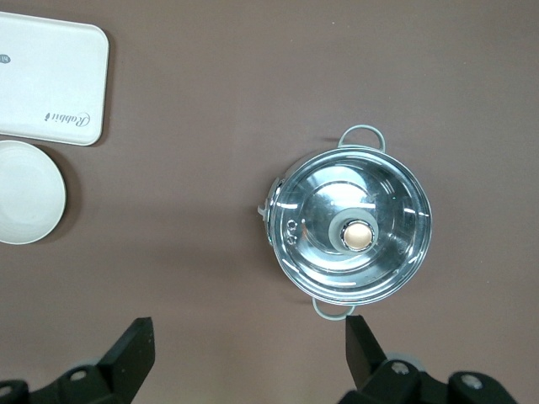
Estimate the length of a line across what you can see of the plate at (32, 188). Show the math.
Actual size ≈ 18.3 cm
Edge pixels: (32, 146), (32, 241)
Apparent size = 241 - 146 = 95 px
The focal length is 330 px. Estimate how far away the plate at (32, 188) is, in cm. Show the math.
Distance = focal length × actual size / apparent size = 330 × 18.3 / 95 = 63.6 cm
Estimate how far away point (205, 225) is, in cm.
63.1
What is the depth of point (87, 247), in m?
0.645
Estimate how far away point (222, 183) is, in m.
0.621
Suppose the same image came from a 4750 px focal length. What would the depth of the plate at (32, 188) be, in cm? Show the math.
Distance = focal length × actual size / apparent size = 4750 × 18.3 / 95 = 915.0 cm
